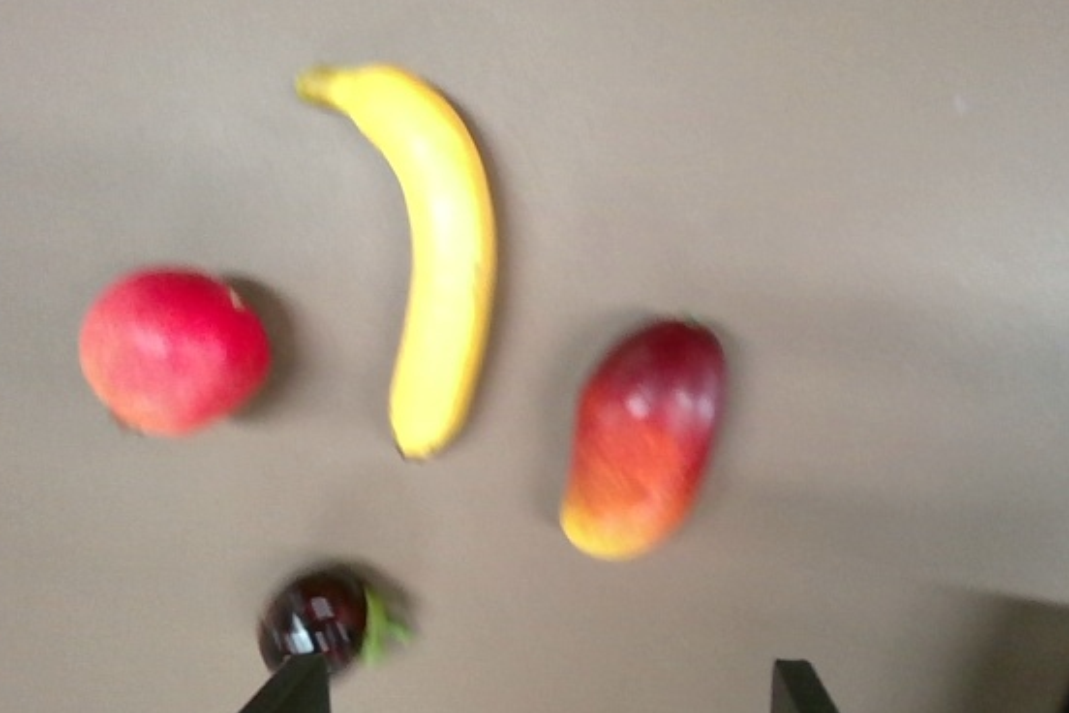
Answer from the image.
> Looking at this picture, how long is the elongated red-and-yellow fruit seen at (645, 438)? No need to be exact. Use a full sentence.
The estimate for the length of the elongated red-and-yellow fruit seen at (645, 438) is 4 inches.
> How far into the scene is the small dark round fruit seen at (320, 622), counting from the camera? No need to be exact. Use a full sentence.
The camera sees the small dark round fruit seen at (320, 622) at a depth of 15 inches.
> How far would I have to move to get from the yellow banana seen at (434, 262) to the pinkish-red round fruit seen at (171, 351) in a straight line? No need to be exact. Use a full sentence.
In the real scene, the yellow banana and the pinkish-red round fruit seen at (171, 351) are separated by 5 inches, point to point.
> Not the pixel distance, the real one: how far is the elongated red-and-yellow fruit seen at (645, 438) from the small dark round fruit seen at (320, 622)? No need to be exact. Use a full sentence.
As the crow flies, the elongated red-and-yellow fruit seen at (645, 438) to the small dark round fruit seen at (320, 622) is 8 inches.
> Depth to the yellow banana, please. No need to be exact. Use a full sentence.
The z-distance from the camera to the yellow banana is 13 inches.
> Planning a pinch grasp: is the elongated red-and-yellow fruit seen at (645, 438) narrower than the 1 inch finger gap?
No
